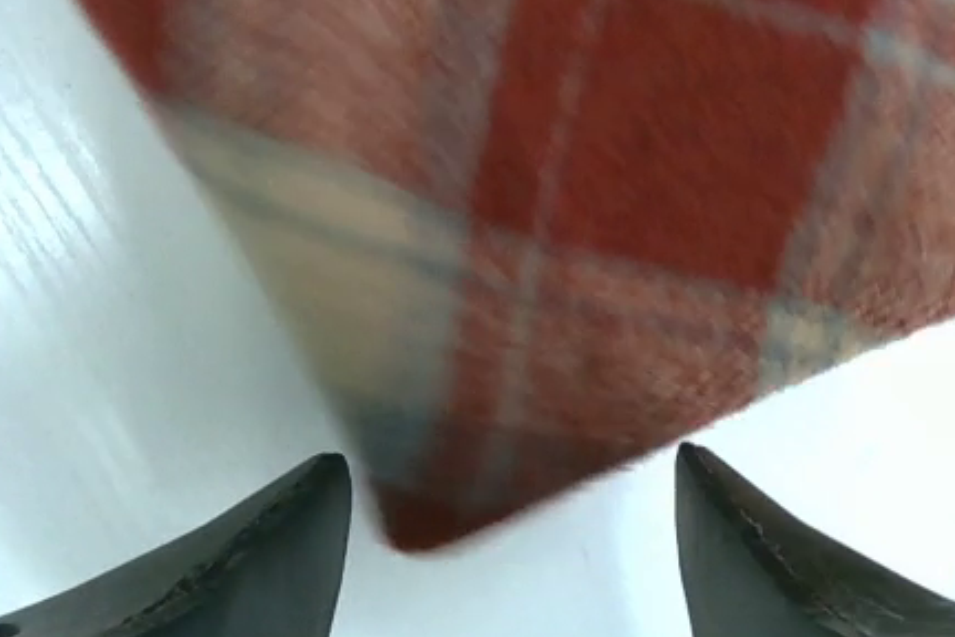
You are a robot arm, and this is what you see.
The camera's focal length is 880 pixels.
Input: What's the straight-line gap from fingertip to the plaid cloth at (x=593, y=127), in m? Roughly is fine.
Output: 0.06 m.
